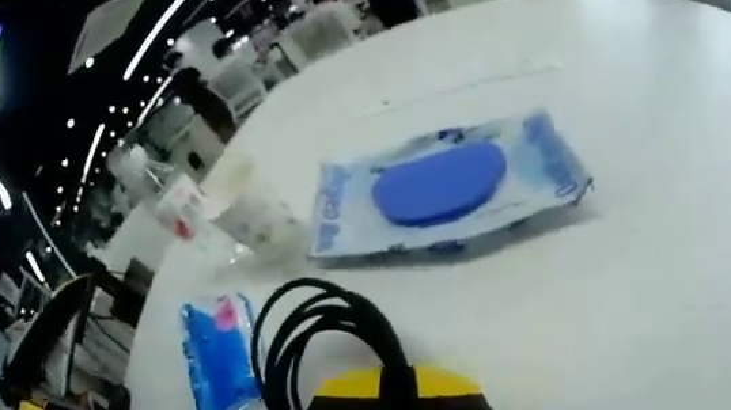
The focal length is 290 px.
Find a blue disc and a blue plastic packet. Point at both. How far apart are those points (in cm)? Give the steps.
Blue disc: at (425, 192), depth ~ 20.9 cm
Blue plastic packet: at (218, 322), depth ~ 23.2 cm
Offset in the image plane ~ 22.5 cm
Depth offset = 23.2 - 20.9 = 2.3 cm
Total distance = sqrt(offset in the image plane**2 + depth offset**2) = sqrt(22.5**2 + 2.3**2) = 22.6 cm
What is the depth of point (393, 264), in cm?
19.9
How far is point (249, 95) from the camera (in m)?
2.24
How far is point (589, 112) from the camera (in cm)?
20.1
